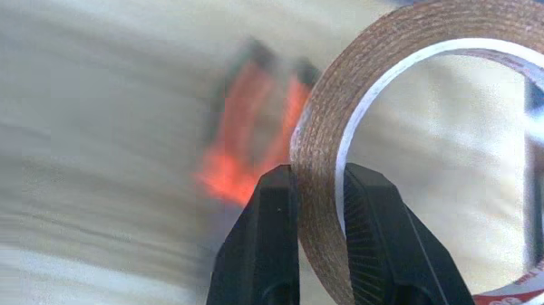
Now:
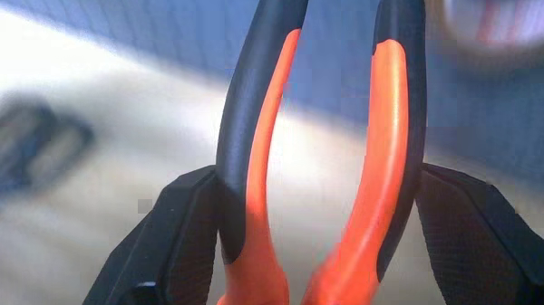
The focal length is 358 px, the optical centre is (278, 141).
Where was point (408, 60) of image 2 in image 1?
moved
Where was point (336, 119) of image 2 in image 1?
out of view
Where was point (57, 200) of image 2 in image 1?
out of view
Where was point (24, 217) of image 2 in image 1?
out of view
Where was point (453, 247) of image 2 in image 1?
on the gripper
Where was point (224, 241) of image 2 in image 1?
on the gripper
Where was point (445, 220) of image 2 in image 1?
on the gripper
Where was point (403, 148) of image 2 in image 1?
moved
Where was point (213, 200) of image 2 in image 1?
on the gripper
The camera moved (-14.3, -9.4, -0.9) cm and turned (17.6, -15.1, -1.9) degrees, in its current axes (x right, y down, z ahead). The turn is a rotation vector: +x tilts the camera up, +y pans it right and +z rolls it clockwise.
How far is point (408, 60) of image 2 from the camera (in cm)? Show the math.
Same point in image 1: it moved, so can't triangulate
Depth by eye ≈ 8.9 cm
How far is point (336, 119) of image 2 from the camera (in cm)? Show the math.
Same point in image 1: out of view, so can't triangulate
Depth by eye ≈ 32.4 cm
